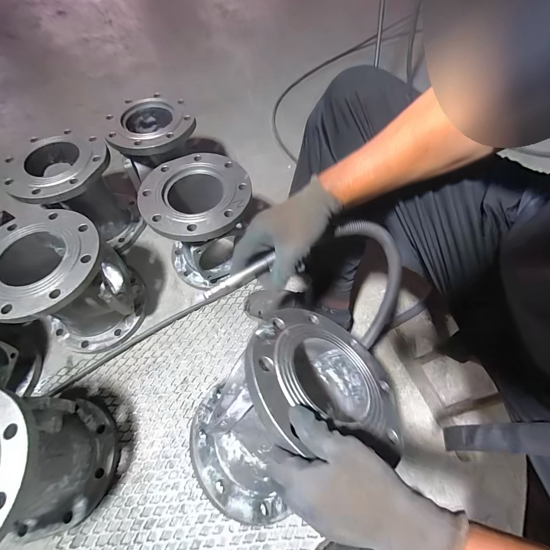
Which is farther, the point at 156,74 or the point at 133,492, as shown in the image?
the point at 156,74

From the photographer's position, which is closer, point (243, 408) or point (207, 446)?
point (243, 408)

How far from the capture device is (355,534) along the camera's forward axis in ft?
0.731

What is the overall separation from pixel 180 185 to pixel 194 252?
0.165 meters

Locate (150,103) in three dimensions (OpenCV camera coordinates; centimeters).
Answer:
(-35.1, -47.6, 77.0)

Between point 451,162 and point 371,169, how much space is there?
0.288 ft

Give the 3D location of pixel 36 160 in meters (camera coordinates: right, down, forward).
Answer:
(-0.602, -0.286, 0.676)

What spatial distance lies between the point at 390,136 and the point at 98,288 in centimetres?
55.3

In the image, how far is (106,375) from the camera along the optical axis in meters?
0.632

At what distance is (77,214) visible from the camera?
0.556m

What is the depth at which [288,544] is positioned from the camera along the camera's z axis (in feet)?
1.589

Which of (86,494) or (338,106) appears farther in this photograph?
(86,494)

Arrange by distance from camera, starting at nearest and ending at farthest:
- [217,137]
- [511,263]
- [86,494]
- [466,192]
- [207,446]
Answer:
[511,263]
[466,192]
[207,446]
[86,494]
[217,137]

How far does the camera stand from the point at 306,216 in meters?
0.331

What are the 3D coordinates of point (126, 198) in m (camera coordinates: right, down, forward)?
(-0.503, -0.254, 0.914)

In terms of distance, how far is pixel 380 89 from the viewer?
0.392 meters

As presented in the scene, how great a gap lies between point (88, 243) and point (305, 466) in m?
0.552

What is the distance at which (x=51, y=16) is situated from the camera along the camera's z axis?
5.897 feet

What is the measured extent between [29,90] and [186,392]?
171.6cm

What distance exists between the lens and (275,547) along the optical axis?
48.2 centimetres

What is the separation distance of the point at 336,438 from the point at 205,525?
0.432 m

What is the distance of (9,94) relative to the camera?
1260 millimetres

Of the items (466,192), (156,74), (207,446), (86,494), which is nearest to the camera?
(466,192)
